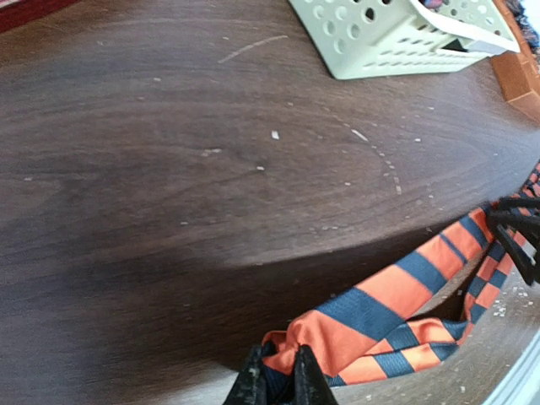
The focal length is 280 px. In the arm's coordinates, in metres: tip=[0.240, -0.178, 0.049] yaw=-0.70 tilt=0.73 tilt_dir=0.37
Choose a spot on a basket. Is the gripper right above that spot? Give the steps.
Basket: at (364, 38)
Where the gripper would land: (249, 331)
Gap right in the image ≈ 0.047 m
Gap up in the image ≈ 0.152 m
Image right, in the arm's axes = (cos(yaw), sin(yaw)) = (cos(-0.70), sin(-0.70)) = (0.765, -0.644)
Image up, in the arm's axes = (-sin(yaw), cos(yaw)) = (0.644, 0.765)
Move = gap right * image right + gap up * image up = 0.047 * (0.765, -0.644) + 0.152 * (0.644, 0.765) = (0.134, 0.086) m
Goal = tip + move = (0.240, -0.178) + (0.134, 0.086) = (0.374, -0.092) m
Length of the move = sqrt(0.134^2 + 0.086^2) = 0.159 m
Lined up (within 0.02 m)? 0.159 >= 0.02, so no
